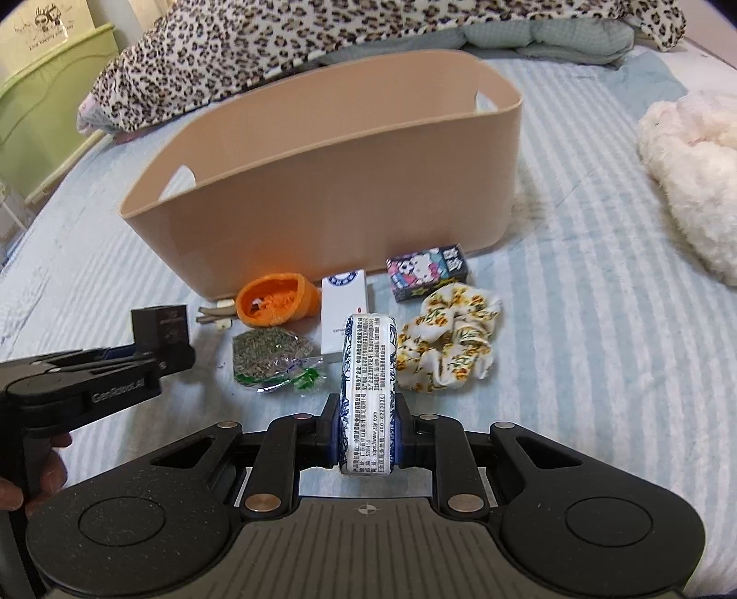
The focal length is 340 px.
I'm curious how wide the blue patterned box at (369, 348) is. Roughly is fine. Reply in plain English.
For the blue patterned box at (369, 348), the width is 2 centimeters.

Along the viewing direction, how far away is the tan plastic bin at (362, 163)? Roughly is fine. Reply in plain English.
From where the picture was taken, the tan plastic bin at (362, 163) is about 17 centimeters away.

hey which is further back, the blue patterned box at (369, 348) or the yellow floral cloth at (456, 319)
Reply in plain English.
Looking at the blue patterned box at (369, 348) and the yellow floral cloth at (456, 319), the one further back is the yellow floral cloth.

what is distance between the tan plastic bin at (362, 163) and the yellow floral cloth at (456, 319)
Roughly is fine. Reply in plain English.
The tan plastic bin at (362, 163) and the yellow floral cloth at (456, 319) are 11 centimeters apart.

